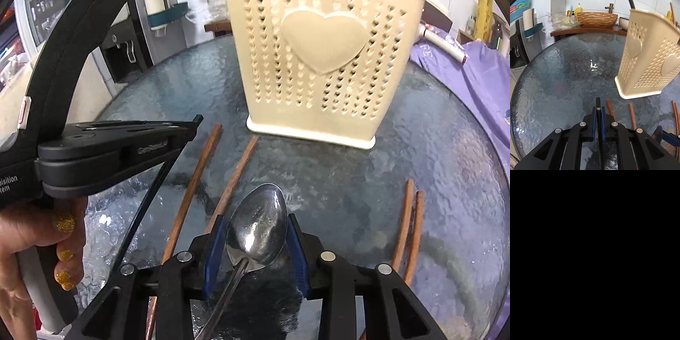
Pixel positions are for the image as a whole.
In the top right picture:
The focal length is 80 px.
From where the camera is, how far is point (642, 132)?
2.23 inches

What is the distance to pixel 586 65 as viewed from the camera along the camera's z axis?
0.22 m

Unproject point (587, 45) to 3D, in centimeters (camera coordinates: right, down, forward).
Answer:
(-3.2, -15.9, 29.9)

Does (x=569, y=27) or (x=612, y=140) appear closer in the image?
(x=612, y=140)

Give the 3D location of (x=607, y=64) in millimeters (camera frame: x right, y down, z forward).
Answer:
(37, -60, 226)

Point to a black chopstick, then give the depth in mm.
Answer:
[598, 103], 131 mm

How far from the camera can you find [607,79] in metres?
0.19

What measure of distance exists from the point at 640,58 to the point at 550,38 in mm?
822

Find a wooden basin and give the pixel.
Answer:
(596,18)

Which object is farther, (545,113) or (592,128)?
(545,113)

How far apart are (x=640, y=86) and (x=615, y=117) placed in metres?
0.07

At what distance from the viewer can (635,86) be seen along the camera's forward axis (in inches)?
5.10

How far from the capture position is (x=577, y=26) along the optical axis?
1.821 feet

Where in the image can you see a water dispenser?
(511, 45)

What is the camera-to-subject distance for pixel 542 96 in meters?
0.15

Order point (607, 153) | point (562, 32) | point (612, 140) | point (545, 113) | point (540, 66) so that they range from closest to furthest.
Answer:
point (612, 140), point (607, 153), point (545, 113), point (540, 66), point (562, 32)

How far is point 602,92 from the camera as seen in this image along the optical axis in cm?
16.7

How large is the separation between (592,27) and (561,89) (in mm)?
614

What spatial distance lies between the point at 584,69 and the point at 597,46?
0.492 ft

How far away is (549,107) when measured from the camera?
0.14m

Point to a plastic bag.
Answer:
(560, 21)
